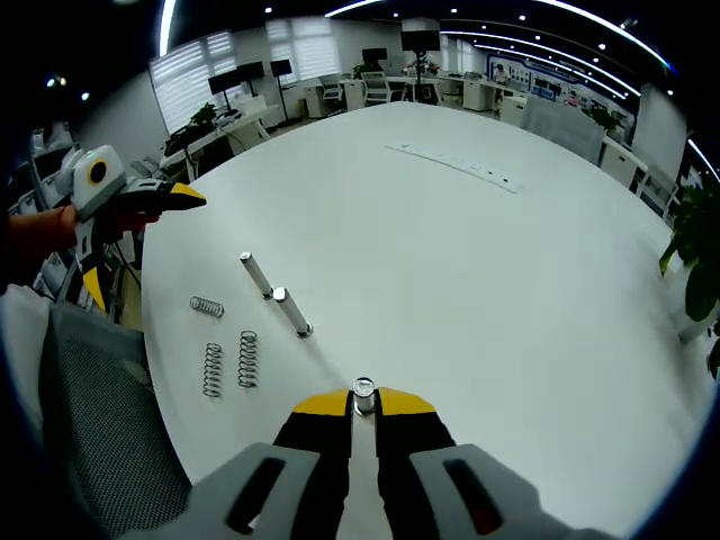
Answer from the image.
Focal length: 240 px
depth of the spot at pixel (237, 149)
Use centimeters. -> about 221.1 centimeters
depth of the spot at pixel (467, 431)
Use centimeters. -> about 13.8 centimeters
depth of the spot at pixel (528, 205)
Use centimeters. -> about 30.2 centimeters
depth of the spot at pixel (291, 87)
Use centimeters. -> about 340.8 centimeters
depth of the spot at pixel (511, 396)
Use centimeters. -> about 14.7 centimeters
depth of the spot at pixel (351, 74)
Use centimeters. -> about 313.1 centimeters
